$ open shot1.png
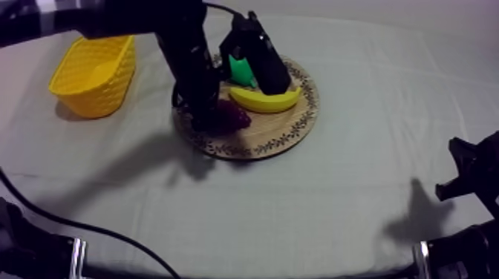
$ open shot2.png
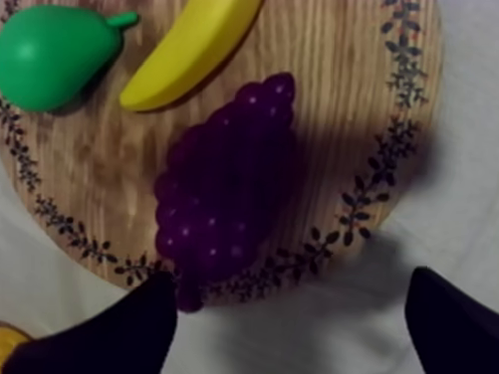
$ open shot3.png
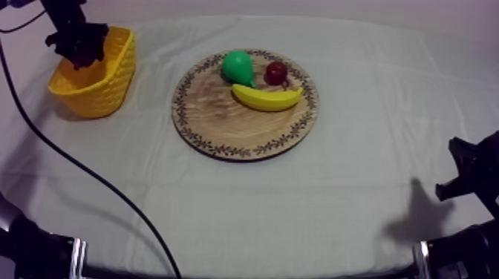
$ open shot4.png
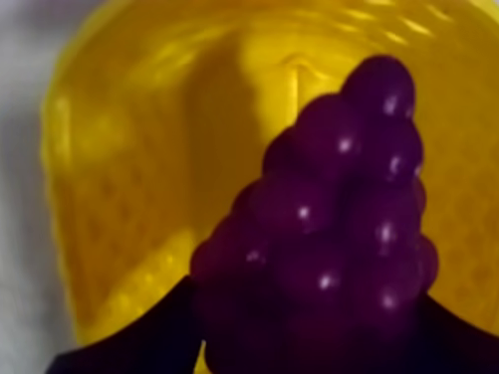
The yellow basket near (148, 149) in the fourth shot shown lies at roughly 18.7 centimeters from the camera.
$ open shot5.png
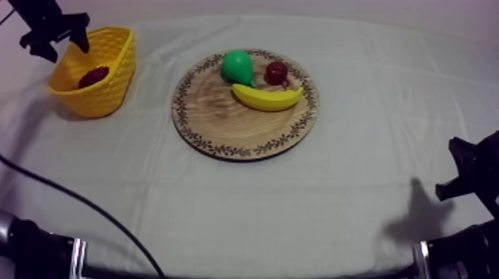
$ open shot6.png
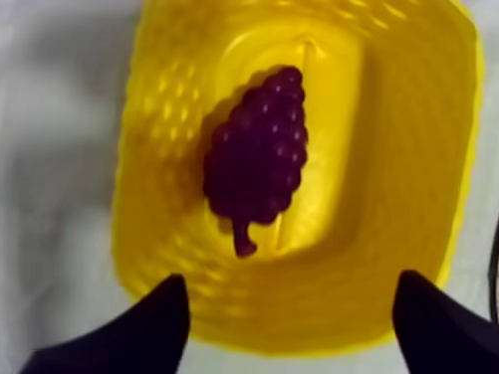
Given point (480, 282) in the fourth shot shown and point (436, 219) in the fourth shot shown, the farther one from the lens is point (436, 219) in the fourth shot shown.
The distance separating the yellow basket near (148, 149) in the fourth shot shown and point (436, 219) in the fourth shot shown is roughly 15.6 centimeters.
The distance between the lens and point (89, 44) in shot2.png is 21.0 centimeters.
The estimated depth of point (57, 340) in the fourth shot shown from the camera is 27.9 centimeters.
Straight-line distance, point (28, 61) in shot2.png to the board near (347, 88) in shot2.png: 18.8 centimeters.
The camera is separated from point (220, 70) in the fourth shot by 20.4 centimeters.
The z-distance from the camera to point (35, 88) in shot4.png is 22.3 centimeters.
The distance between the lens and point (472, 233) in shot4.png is 16.5 centimeters.
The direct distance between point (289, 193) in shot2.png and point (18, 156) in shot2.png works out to 21.8 centimeters.
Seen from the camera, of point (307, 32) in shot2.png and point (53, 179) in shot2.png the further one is point (53, 179) in shot2.png.
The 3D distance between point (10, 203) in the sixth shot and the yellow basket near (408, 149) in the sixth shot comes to 34.3 centimeters.
